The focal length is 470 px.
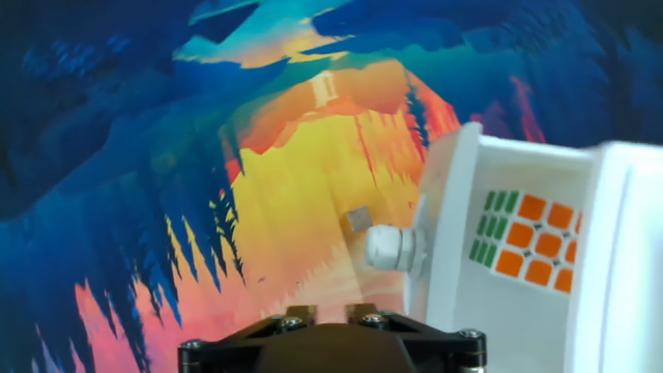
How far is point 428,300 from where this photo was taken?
0.865 feet

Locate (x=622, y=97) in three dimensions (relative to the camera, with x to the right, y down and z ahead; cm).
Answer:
(27.4, -9.1, 44.8)

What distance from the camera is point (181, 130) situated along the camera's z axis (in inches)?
17.46

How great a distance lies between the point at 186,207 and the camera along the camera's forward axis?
445 mm

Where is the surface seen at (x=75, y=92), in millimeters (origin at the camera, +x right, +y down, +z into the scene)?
(-244, -94, 441)

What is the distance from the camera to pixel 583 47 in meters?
0.45

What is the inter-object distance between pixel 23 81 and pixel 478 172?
0.42 metres

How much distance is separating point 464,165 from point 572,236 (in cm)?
8.8

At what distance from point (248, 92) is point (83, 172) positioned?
17.2 centimetres

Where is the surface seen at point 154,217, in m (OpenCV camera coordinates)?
(-0.171, 0.023, 0.444)

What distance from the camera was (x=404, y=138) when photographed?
1.467ft

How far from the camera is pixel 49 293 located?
0.44 metres

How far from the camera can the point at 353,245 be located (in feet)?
1.47

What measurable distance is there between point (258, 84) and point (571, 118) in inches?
11.79

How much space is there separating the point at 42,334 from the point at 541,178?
456 mm

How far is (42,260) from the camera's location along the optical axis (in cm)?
44.3

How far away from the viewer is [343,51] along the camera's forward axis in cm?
44.5

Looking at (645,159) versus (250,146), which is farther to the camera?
(250,146)

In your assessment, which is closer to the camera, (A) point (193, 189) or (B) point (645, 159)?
(B) point (645, 159)

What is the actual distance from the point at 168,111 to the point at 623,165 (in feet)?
1.22
